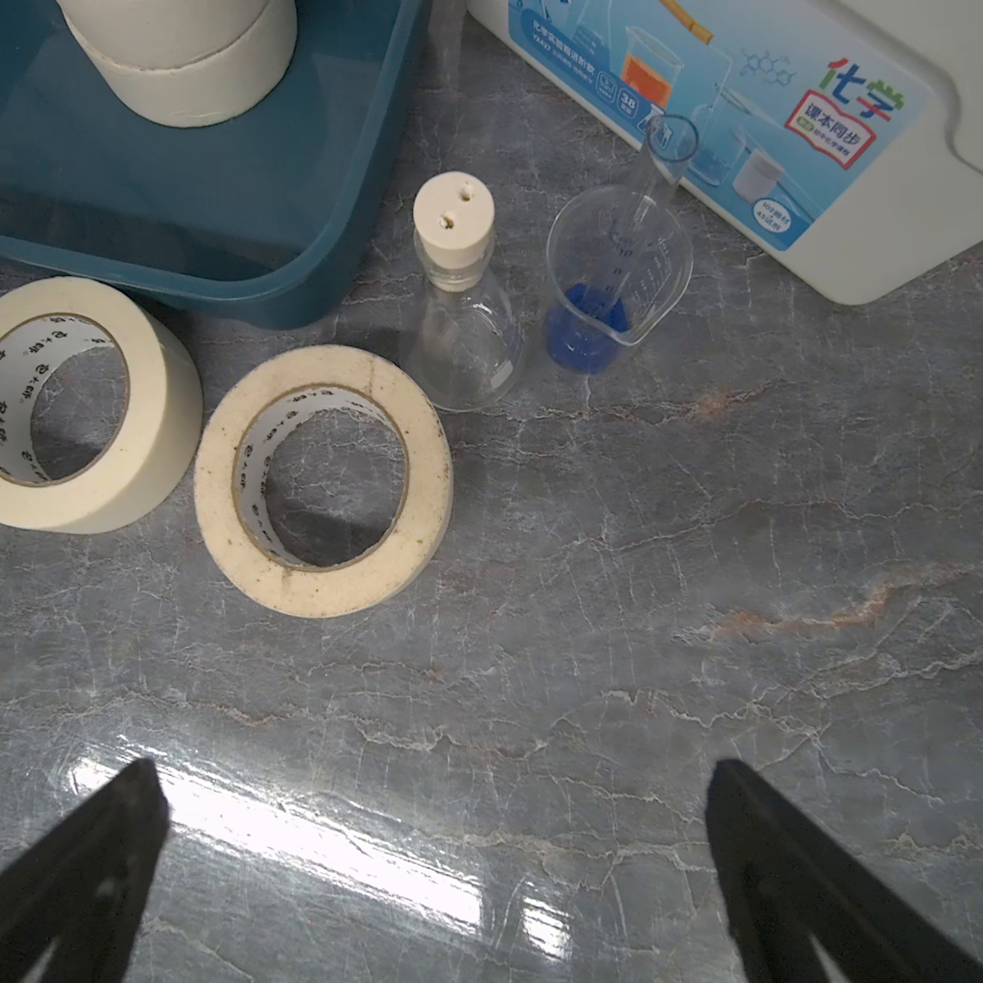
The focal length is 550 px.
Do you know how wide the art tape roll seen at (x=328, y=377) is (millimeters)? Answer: roughly 118 mm
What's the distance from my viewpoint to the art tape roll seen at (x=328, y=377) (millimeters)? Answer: roughly 259 mm
